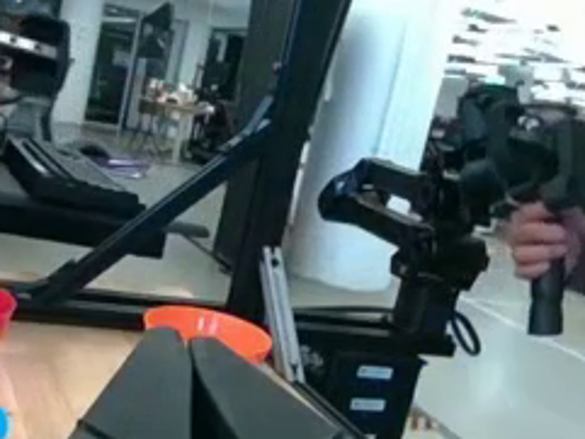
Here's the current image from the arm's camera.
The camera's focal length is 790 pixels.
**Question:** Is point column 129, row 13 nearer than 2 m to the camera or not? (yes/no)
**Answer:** no

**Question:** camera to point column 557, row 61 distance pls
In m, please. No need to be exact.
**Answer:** 4.22 m

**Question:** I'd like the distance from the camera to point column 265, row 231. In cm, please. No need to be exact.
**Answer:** 77 cm

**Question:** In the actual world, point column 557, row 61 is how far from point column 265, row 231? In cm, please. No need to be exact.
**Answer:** 377 cm

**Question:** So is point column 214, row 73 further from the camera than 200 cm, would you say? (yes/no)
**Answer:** yes

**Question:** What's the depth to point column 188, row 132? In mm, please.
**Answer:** 4066 mm

